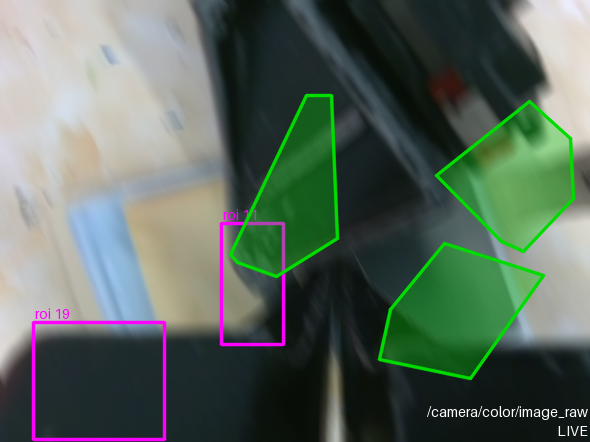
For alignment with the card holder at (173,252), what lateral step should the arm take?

5.9 cm to the left

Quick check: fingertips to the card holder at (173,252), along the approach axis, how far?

0.6 cm

